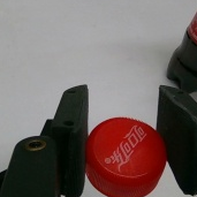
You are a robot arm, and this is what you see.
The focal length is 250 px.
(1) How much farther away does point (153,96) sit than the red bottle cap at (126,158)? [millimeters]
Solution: approx. 198 mm
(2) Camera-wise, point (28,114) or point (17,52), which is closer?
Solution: point (28,114)
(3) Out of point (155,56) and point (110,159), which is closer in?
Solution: point (110,159)
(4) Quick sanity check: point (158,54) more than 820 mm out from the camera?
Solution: no
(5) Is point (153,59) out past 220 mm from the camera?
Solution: yes
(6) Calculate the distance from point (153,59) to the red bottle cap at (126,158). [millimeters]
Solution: approx. 258 mm
